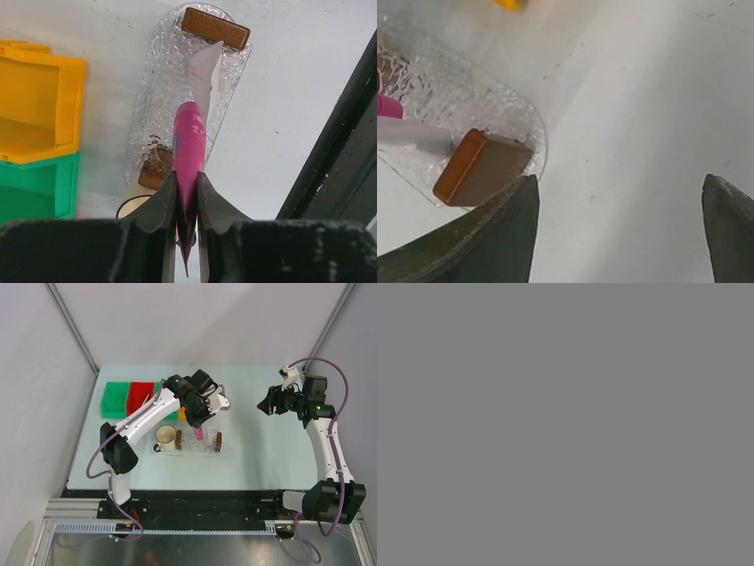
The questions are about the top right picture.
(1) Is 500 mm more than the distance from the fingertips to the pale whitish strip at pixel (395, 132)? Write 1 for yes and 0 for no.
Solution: 1
